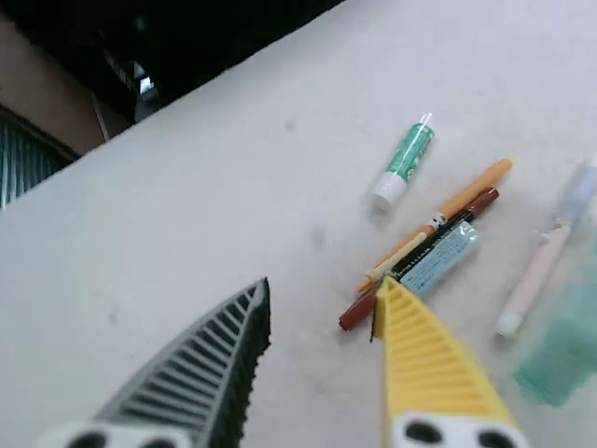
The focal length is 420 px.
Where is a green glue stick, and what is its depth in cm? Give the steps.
Location: (390, 187)
Endpoints: (395, 155), (416, 167)
Size in pixels = sqrt((416 - 395)^2 + (167 - 155)^2) = 24 px
Actual size ≈ 1.8 cm
Depth = focal length * actual size / size in pixels = 420 * 1.8 / 24 = 31.5 cm
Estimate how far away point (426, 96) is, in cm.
34.8
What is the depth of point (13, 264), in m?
0.404
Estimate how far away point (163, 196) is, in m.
0.385
